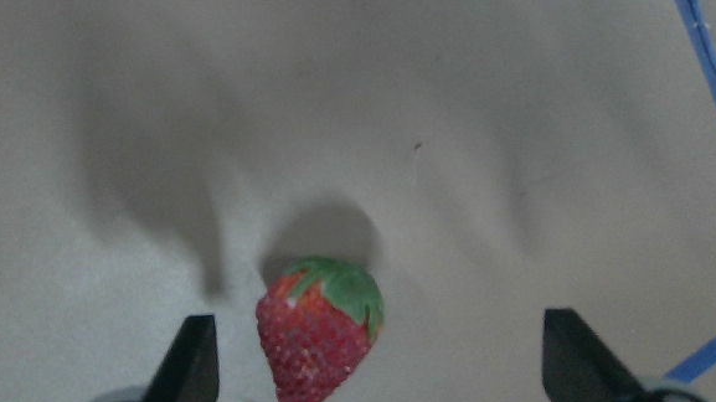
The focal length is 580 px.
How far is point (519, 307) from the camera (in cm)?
17.7
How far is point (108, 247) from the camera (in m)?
0.15
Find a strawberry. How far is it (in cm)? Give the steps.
Location: (322, 314)
Edges: (271, 369), (367, 273)
Apparent size = sqrt((367 - 271)**2 + (369 - 273)**2) = 136 px
Actual size ~ 3.4 cm
Distance from the camera = focal length * actual size / apparent size = 580 * 3.4 / 136 = 14.5 cm
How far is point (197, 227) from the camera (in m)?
0.15
